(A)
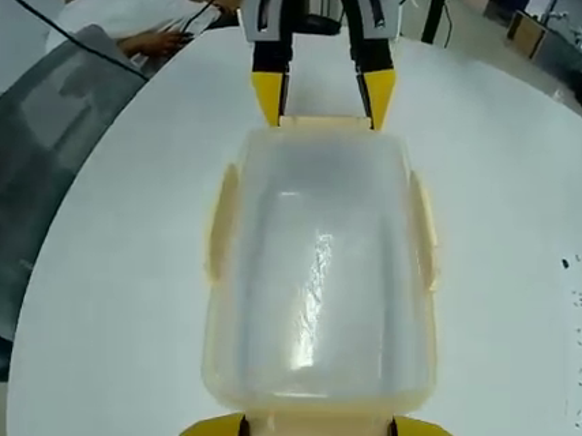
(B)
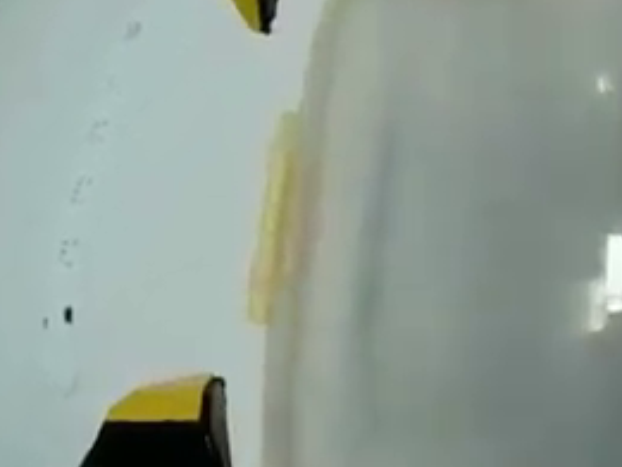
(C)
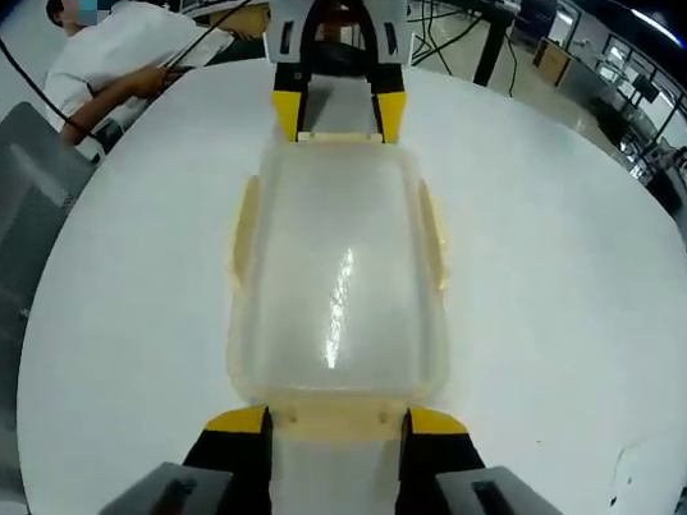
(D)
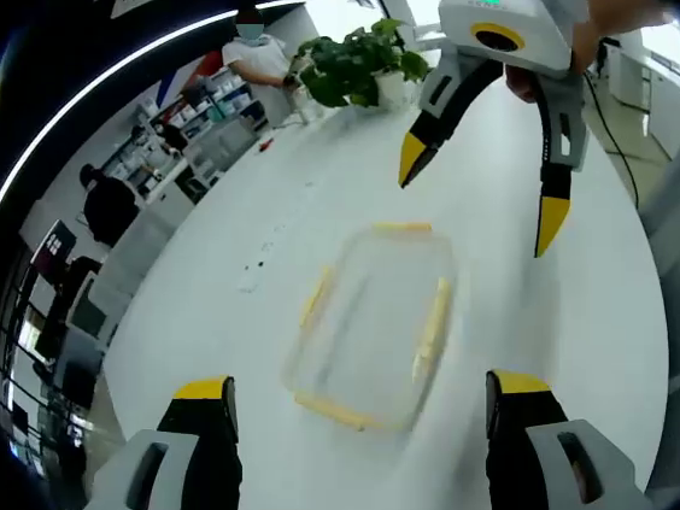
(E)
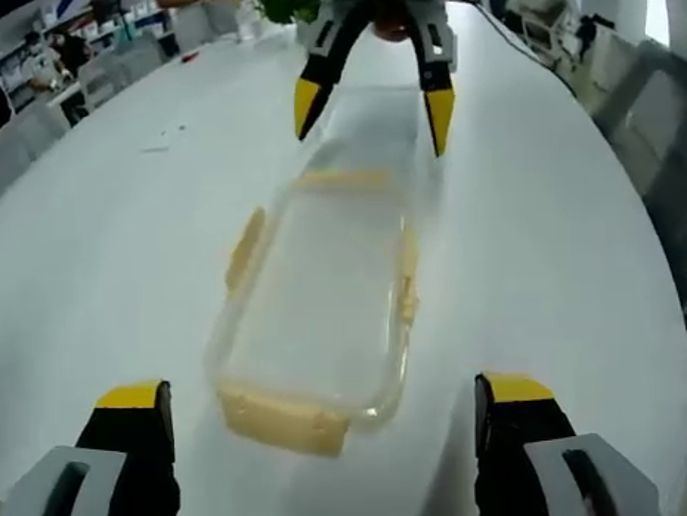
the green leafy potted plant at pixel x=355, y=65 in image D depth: 20 inches
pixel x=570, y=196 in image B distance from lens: 6 inches
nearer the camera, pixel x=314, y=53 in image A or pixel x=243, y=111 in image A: pixel x=243, y=111 in image A
